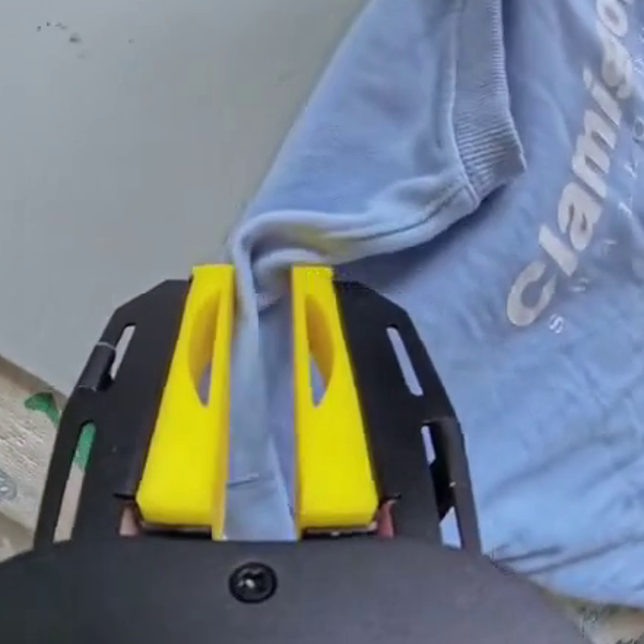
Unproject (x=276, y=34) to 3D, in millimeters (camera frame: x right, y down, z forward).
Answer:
(-21, -153, 183)

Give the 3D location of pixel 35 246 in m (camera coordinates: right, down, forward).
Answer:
(-0.167, -0.040, 0.199)

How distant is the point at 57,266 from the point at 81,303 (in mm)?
26

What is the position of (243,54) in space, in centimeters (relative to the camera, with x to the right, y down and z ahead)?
(-3.9, -14.2, 18.5)

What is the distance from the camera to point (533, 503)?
250 millimetres

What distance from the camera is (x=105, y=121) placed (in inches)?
7.38

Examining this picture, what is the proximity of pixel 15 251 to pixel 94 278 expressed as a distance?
5.8 centimetres

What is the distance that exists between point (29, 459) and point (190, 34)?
0.316 m

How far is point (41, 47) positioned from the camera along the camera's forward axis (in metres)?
0.172

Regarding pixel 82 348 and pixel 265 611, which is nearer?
pixel 265 611

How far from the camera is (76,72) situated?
179 millimetres

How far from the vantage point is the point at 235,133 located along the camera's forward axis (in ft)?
0.637

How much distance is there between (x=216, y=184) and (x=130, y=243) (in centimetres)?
5.8

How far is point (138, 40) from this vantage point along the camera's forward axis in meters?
0.179

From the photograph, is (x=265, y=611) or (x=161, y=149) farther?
(x=161, y=149)

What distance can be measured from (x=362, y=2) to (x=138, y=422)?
0.233 metres

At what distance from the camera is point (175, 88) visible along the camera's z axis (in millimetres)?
187

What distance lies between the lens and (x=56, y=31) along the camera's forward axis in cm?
17.1

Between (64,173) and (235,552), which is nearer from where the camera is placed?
(235,552)

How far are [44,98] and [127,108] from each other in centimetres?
5.9

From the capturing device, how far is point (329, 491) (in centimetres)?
6.9
